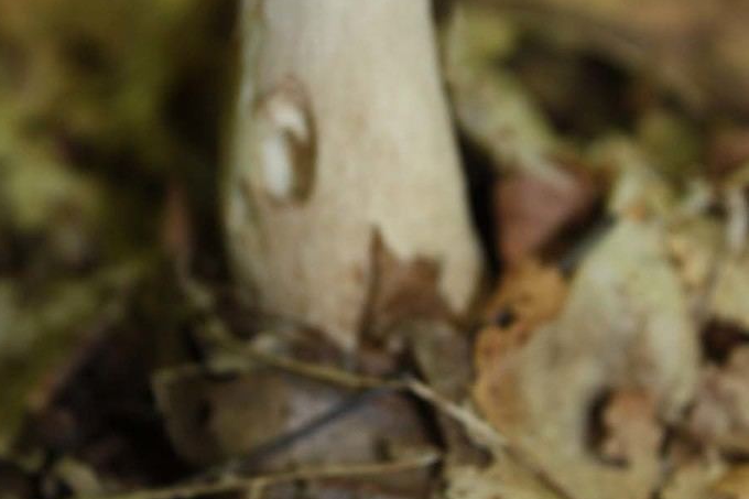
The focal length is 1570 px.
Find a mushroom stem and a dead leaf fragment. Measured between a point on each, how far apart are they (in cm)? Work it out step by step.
Mushroom stem: pixel (346, 145), depth ≈ 21.9 cm
Dead leaf fragment: pixel (596, 365), depth ≈ 22.8 cm
Gap across the image ≈ 4.9 cm
Depth gap = 22.8 − 21.9 = 0.9 cm
Straight-line distance = √(gap across the image² + depth gap²) = √(4.9² + 0.9²) = 5.0 cm
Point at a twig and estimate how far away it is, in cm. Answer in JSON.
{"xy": [234, 487], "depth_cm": 21.1}
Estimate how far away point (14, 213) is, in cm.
27.6
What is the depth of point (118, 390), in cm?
23.8
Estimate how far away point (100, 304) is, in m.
0.255
